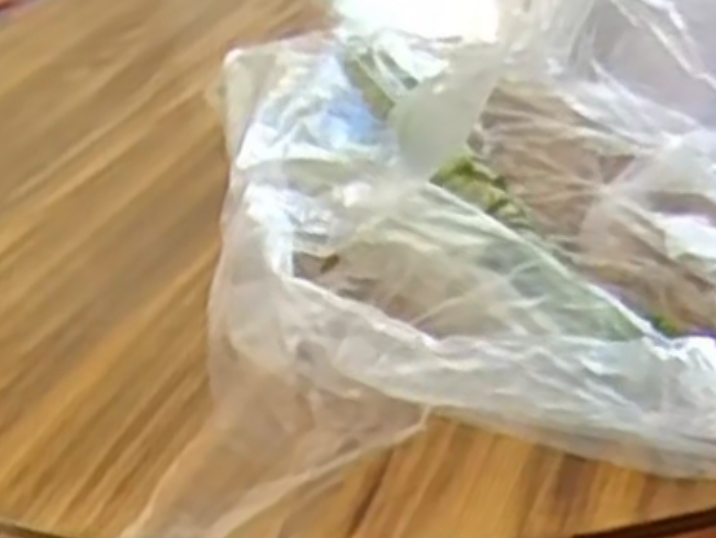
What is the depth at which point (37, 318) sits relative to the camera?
0.828 meters

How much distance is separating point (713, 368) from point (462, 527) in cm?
13.5

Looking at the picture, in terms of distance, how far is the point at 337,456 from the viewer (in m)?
0.637

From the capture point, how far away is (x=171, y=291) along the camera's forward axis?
825 millimetres

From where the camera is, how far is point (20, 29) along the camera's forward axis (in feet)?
3.987

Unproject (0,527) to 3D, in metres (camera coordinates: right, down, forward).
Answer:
(-0.176, 0.129, 0.678)

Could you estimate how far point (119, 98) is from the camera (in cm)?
114.0

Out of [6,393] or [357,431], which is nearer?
[357,431]

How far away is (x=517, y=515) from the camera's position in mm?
601

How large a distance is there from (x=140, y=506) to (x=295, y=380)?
0.097 meters

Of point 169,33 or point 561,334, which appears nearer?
point 561,334

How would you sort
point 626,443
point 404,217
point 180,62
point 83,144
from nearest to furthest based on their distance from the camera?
point 626,443 → point 404,217 → point 83,144 → point 180,62

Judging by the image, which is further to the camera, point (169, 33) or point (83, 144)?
point (169, 33)

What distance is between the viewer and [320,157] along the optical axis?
2.635 feet

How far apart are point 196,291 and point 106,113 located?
35.0cm

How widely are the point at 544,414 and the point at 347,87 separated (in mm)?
336

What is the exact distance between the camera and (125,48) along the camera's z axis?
122.2 centimetres

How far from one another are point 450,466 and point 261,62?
390 millimetres

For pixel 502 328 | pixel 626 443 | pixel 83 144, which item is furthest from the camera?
pixel 83 144

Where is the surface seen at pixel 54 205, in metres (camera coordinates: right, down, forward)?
(-0.209, -0.043, 0.954)

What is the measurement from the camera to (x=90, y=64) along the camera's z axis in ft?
3.959

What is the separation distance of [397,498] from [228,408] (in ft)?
0.341

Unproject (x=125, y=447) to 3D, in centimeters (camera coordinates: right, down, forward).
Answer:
(-11.9, 9.3, 70.1)
